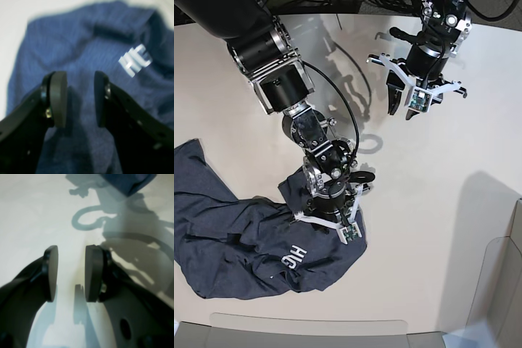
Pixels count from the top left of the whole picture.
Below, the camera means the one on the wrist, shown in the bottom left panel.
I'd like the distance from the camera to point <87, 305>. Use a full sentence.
The distance from the camera to point <87, 305> is 0.173 metres.
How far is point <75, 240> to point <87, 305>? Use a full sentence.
The straight-line distance between point <75, 240> and point <87, 305> is 0.097 metres.
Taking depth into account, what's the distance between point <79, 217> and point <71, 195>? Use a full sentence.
The Euclidean distance from point <79, 217> to point <71, 195> measures 0.049 metres.
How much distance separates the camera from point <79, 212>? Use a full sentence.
Looking through the camera, point <79, 212> is about 0.217 metres away.
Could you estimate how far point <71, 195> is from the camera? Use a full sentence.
The distance between the camera and point <71, 195> comes out to 0.229 metres.
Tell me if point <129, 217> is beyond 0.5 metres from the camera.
No
